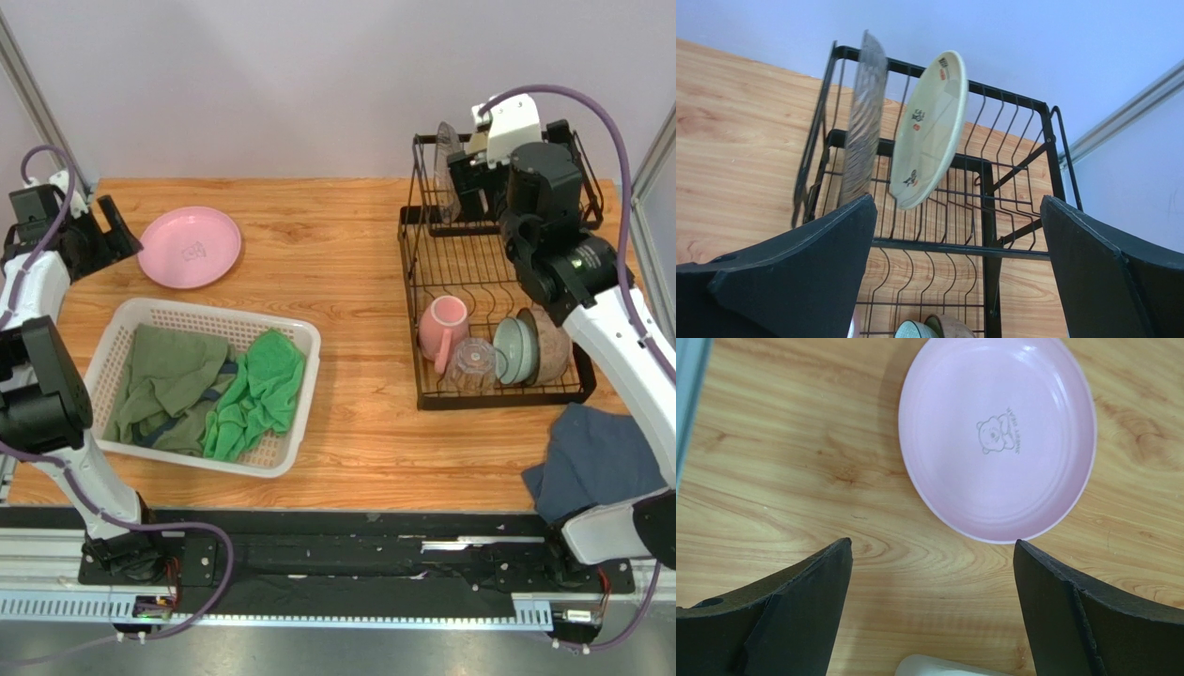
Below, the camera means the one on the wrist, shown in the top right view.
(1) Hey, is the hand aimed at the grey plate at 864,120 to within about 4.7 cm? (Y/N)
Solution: N
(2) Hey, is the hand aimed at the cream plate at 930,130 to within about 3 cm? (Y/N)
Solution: N
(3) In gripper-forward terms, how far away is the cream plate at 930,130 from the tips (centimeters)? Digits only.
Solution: 13
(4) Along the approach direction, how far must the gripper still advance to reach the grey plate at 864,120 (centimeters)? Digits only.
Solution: 7
